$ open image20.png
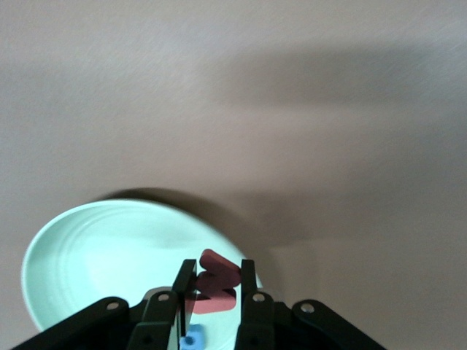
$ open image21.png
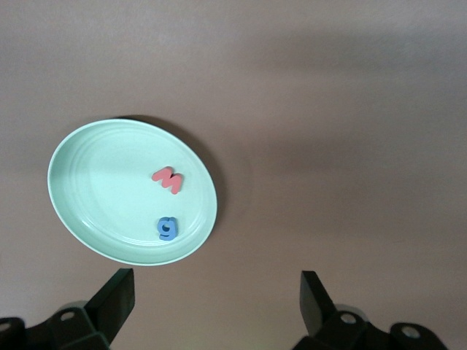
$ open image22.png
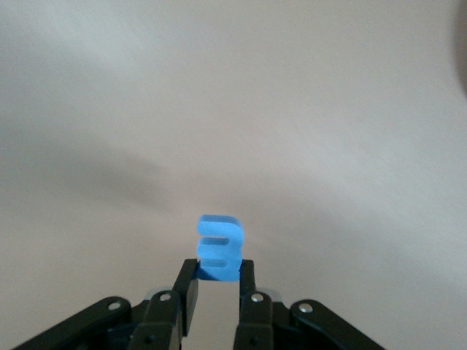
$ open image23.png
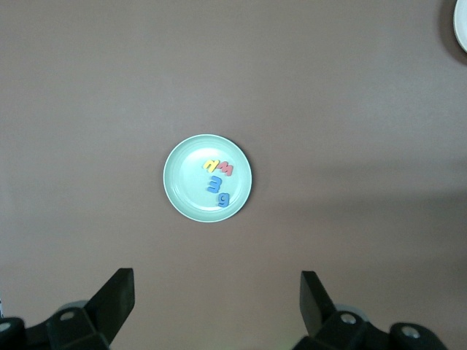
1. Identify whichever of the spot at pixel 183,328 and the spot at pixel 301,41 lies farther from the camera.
The spot at pixel 183,328
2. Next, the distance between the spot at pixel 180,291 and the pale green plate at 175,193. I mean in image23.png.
251mm
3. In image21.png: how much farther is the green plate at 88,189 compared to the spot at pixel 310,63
67mm
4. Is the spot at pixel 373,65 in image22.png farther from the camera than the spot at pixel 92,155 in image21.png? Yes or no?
No
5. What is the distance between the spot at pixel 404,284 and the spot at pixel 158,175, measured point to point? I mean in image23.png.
632mm
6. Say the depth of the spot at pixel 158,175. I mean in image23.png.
661mm
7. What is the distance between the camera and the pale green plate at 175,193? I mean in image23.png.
649mm
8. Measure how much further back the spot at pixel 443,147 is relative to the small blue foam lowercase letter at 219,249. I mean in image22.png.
141mm
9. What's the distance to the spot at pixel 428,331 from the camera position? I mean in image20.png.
239mm
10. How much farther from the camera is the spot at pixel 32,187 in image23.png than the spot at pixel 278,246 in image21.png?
299mm
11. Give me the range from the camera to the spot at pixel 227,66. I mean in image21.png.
287mm
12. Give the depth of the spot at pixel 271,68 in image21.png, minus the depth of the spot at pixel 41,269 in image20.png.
55mm
